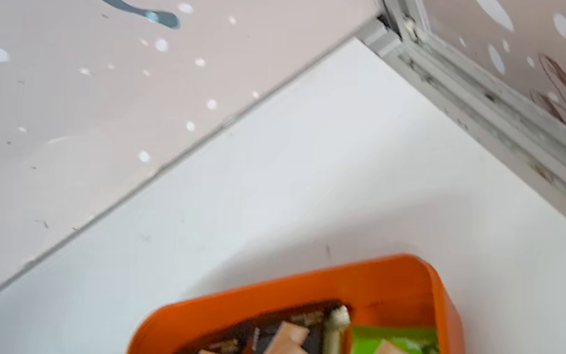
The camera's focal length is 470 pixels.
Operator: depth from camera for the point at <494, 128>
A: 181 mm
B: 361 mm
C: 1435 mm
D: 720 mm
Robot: B: 361 mm
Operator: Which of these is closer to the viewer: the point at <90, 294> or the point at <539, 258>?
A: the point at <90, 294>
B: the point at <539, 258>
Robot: B: the point at <539, 258>
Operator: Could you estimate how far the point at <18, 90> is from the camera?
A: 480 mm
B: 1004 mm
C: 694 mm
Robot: A: 480 mm
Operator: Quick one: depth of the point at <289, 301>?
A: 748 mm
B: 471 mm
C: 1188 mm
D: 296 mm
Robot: D: 296 mm
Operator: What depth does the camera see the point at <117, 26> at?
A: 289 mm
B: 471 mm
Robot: B: 471 mm
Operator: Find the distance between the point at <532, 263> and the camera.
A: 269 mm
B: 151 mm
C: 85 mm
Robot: A: 269 mm
